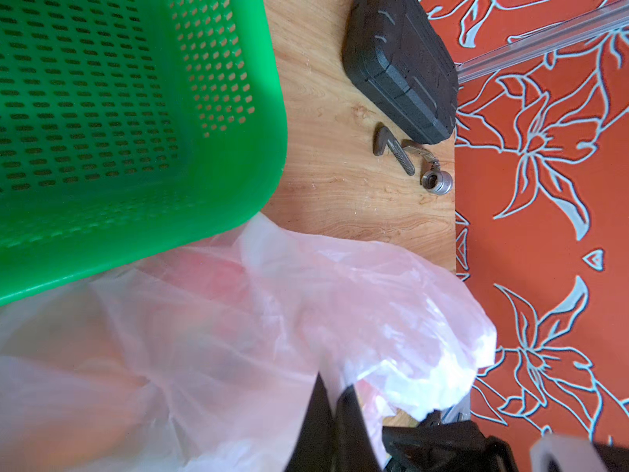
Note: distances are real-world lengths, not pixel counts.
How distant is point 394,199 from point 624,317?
52.3 cm

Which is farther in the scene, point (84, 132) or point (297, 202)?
point (297, 202)

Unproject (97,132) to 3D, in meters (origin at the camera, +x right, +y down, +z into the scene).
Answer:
(-0.157, -0.070, 0.202)

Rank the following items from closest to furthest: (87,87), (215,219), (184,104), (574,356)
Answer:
(215,219)
(87,87)
(184,104)
(574,356)

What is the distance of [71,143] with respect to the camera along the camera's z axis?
19.3 centimetres

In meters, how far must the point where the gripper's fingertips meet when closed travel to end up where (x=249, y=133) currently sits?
0.16

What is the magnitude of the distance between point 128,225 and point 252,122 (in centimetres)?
10.0

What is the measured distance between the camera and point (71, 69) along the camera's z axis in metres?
0.19

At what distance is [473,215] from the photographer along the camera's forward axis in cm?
68.6

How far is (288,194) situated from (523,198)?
60.1cm

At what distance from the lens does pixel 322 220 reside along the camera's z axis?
0.35 meters

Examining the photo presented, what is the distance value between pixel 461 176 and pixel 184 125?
2.295 ft

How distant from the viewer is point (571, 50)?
50.4 cm

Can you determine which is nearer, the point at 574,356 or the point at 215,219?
the point at 215,219

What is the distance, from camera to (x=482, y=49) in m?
0.58

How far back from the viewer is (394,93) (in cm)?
36.8

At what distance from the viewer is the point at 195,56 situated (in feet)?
0.69

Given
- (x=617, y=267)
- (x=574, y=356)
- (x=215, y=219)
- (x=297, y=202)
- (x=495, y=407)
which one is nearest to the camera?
(x=215, y=219)

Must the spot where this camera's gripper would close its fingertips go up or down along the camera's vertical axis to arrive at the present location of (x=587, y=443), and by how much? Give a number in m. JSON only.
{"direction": "down", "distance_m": 0.053}

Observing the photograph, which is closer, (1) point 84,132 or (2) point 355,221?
(1) point 84,132

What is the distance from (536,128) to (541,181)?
11.2cm

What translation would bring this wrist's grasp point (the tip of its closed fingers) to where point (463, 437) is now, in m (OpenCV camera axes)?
(0.106, 0.092, 0.099)

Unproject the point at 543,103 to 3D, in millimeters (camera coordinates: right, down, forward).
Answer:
(514, -277, 548)

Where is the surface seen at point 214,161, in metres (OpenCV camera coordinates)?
(-0.081, -0.058, 0.223)

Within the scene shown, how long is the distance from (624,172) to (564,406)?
49.7cm

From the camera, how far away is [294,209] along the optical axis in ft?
1.06

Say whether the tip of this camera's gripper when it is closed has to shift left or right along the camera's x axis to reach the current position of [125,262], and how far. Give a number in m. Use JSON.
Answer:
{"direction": "left", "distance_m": 0.099}
